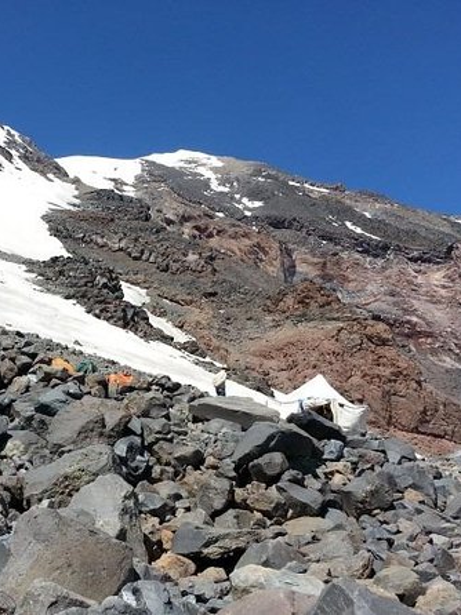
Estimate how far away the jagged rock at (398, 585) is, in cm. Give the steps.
Opposite edges: (380, 570), (421, 594)
Physical size ≈ 33.8 cm
Apparent size = √((421 - 380)² + (594 - 570)²) = 48 px
Focal length ≈ 680 px
Distance = focal length × physical size / apparent size = 680 × 33.8 / 48 = 478.8 cm
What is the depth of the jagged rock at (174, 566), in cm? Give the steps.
Opposite edges: (154, 560), (194, 574)
Physical size ≈ 32.9 cm
Apparent size = √((194 - 154)² + (574 - 560)²) = 42 px
Distance = focal length × physical size / apparent size = 680 × 32.9 / 42 = 532.7 cm
